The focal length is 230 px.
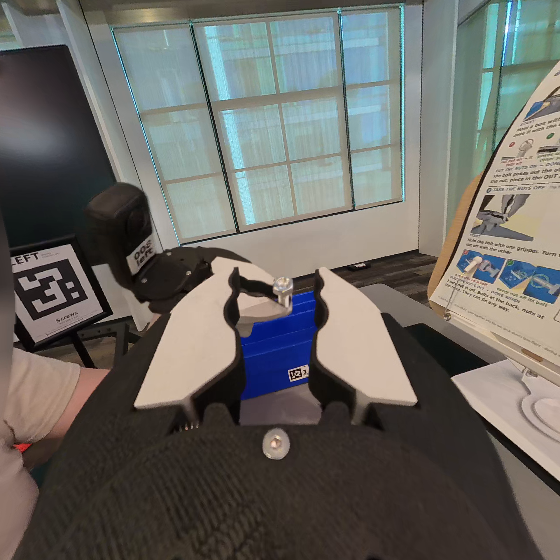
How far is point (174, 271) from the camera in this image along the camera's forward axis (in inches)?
9.26

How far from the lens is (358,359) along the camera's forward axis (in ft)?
0.242

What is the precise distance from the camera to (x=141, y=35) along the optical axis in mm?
2235

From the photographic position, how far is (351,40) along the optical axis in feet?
8.447

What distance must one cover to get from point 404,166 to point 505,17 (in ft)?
6.569

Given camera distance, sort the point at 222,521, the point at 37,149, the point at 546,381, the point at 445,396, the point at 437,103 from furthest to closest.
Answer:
the point at 437,103 > the point at 37,149 > the point at 546,381 > the point at 445,396 > the point at 222,521

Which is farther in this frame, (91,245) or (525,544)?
(91,245)

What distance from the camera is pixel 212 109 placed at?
99.08 inches

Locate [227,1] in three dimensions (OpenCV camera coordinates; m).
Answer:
(-0.488, -2.593, 2.191)

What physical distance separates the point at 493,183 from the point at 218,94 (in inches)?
117.54

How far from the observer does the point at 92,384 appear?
0.379 meters

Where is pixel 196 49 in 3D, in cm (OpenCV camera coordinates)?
(-83.1, -230.1, 234.5)

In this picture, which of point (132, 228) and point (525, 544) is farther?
point (132, 228)

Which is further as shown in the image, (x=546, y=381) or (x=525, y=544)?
(x=546, y=381)

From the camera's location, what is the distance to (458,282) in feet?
1.160

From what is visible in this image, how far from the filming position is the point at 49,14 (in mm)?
1871

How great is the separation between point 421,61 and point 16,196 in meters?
3.892

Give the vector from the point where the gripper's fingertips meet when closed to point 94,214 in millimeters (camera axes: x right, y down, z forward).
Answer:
(-132, -41, 24)

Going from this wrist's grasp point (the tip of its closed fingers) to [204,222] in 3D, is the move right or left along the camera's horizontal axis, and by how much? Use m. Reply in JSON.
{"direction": "left", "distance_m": 0.908}

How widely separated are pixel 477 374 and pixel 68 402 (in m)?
0.659

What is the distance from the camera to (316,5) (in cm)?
237.4

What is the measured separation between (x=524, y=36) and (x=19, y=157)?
17.061 ft

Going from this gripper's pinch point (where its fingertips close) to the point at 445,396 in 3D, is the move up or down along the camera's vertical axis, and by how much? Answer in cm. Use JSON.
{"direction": "down", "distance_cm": 3.8}

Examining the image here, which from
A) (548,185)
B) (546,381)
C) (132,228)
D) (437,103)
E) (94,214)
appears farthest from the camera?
(437,103)

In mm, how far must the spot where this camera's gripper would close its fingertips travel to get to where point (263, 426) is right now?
100

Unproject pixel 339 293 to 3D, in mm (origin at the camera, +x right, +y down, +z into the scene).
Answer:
(26, 6, 104)
